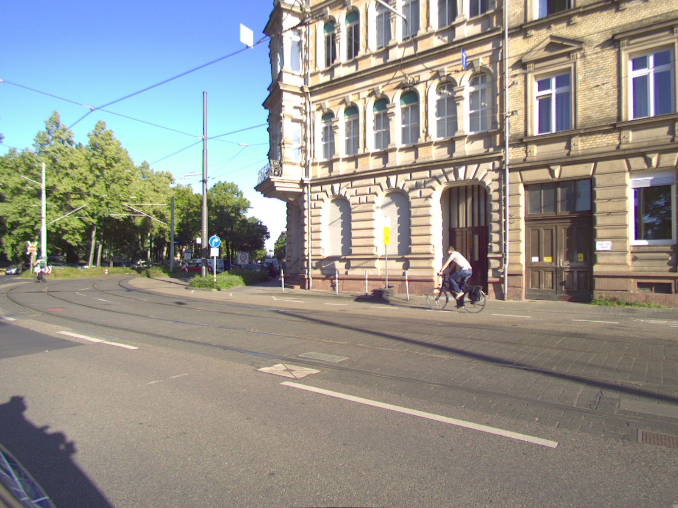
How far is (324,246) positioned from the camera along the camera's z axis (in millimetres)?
19326

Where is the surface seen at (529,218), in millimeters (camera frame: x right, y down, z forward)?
(6513, -1191, 14379)

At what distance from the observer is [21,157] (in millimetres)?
42974

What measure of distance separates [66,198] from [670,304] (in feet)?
169

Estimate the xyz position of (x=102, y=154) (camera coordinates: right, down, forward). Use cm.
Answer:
(-2766, -1130, 4963)

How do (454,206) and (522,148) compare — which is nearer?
(522,148)

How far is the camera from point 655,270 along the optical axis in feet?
39.8

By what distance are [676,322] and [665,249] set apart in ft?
14.7

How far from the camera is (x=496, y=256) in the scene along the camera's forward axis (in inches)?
579

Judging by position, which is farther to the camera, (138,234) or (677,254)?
(138,234)

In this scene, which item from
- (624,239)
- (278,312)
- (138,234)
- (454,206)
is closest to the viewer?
(278,312)

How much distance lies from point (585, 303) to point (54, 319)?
13.6 m

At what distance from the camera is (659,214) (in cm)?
1629

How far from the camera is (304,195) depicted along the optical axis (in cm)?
1977

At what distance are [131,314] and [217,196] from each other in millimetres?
66579

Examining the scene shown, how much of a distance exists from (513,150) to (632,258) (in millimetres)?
4913

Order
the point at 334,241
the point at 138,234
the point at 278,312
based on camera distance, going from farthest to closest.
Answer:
the point at 138,234 → the point at 334,241 → the point at 278,312

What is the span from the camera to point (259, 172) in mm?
21532

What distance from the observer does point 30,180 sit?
136 feet

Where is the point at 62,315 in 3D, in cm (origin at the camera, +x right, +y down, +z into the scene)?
(-646, 141, 994)

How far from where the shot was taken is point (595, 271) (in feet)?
42.9

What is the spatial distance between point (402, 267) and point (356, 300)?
3.51 metres

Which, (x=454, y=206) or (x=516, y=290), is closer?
(x=516, y=290)
